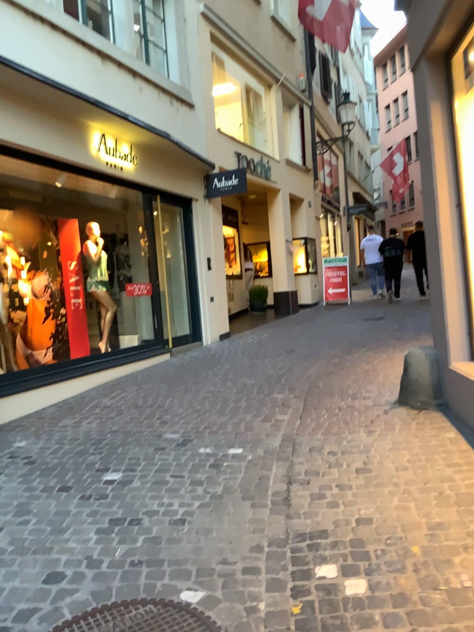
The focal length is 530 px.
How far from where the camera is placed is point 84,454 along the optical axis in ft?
12.2

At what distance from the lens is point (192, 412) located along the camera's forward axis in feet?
15.3

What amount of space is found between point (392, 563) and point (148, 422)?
267 centimetres

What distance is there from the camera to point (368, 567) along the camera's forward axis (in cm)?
217

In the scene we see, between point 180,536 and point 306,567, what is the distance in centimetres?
65

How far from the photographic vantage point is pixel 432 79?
3.76m

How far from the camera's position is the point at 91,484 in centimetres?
319

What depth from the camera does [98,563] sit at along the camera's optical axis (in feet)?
7.66

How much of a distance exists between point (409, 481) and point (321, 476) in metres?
0.50

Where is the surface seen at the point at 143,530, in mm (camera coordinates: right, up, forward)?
(-458, -1096, 2602)

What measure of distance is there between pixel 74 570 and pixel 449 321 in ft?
9.62

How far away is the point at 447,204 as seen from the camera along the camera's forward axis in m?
3.78

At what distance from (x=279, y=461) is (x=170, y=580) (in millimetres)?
1339

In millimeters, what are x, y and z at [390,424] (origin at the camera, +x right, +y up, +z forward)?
(1137, -853, 3885)

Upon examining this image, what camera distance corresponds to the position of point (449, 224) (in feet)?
12.4

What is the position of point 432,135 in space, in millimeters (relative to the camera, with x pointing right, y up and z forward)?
(1425, 1259, 3826)

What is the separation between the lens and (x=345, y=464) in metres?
3.27
